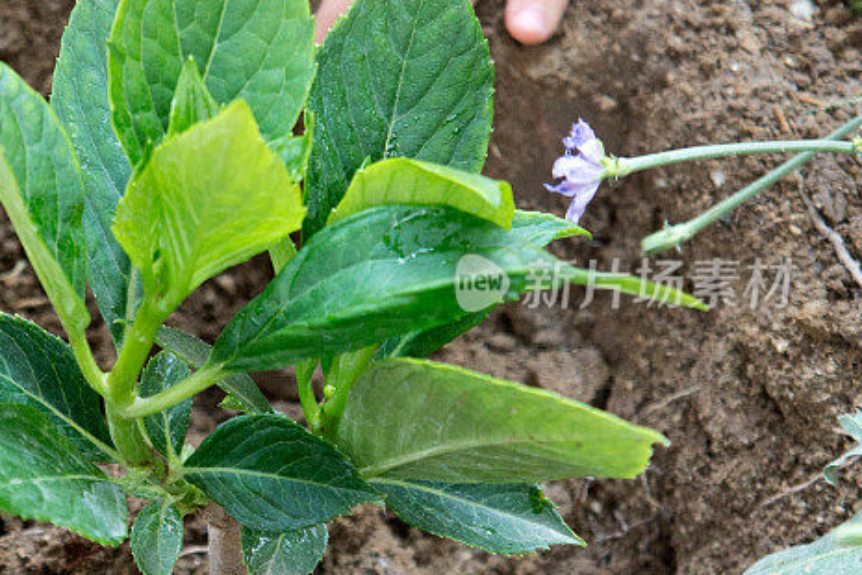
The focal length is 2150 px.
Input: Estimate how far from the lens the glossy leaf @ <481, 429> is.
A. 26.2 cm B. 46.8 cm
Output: B
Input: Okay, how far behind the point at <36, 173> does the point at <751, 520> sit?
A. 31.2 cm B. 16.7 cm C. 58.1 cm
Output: B
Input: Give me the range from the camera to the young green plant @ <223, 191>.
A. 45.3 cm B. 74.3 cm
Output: A
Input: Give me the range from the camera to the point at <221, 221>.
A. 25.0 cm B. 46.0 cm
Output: B
